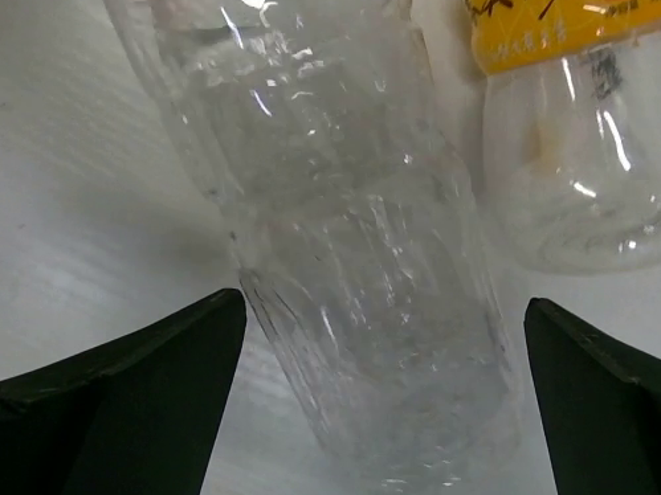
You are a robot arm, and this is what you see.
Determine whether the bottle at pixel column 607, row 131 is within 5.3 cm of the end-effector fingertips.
no

